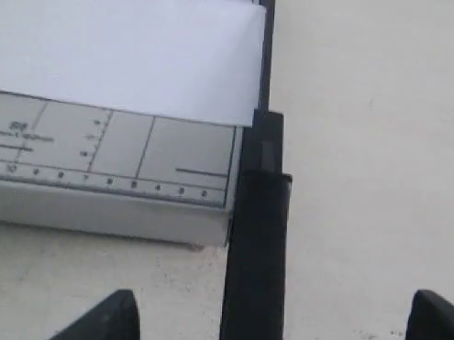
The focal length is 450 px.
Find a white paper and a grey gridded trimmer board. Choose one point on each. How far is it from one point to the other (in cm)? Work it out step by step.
White paper: pixel (176, 59), depth: about 25.2 cm
Grey gridded trimmer board: pixel (71, 165), depth: about 19.8 cm
Offset across the image: about 7.2 cm
Depth offset = 25.2 - 19.8 = 5.4 cm
Straight-line distance = sqrt(offset across the image^2 + depth offset^2) = sqrt(7.2^2 + 5.4^2) = 9.0 cm
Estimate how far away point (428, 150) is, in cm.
29.6
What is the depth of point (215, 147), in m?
0.218
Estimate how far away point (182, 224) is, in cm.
20.5
